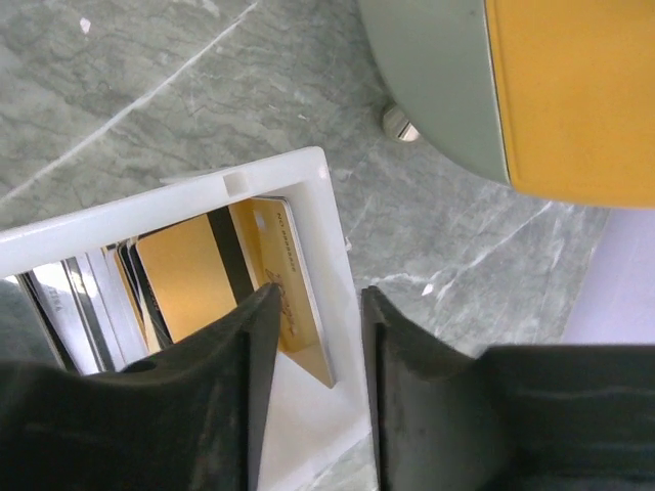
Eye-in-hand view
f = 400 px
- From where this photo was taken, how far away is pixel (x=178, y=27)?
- approximately 18.1 centimeters
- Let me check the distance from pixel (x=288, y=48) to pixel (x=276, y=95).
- approximately 2.5 centimeters
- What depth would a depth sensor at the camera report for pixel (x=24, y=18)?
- approximately 15.3 centimeters
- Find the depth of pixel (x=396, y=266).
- approximately 26.8 centimeters
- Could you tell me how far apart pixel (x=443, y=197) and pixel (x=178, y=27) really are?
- approximately 19.0 centimeters
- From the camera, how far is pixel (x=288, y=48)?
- approximately 20.8 centimeters
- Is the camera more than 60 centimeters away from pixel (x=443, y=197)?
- nope
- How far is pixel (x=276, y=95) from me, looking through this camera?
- approximately 20.9 centimeters
